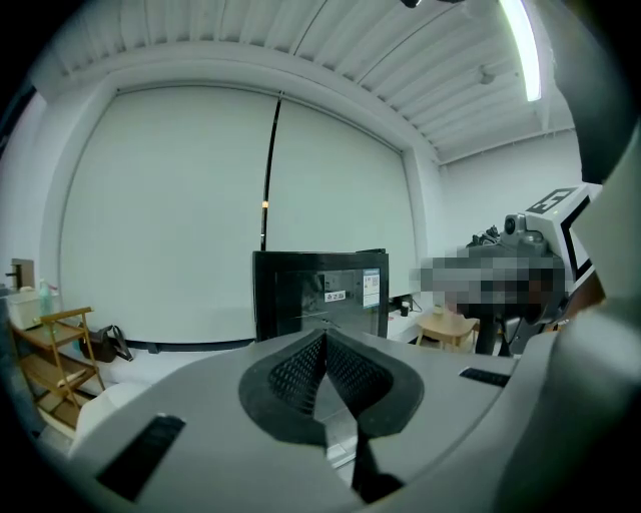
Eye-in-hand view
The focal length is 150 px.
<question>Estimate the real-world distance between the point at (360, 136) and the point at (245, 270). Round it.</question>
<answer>The vector from the point at (360, 136) to the point at (245, 270) has a length of 70 in.</answer>
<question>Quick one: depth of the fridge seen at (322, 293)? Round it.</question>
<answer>In this image, the depth of the fridge seen at (322, 293) is roughly 13 in.</answer>
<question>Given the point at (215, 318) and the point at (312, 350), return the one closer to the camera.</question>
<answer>Of the point at (215, 318) and the point at (312, 350), the camera is closer to the point at (312, 350).</answer>
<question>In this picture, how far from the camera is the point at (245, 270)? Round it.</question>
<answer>The camera's distance to the point at (245, 270) comes out to 35 in.</answer>
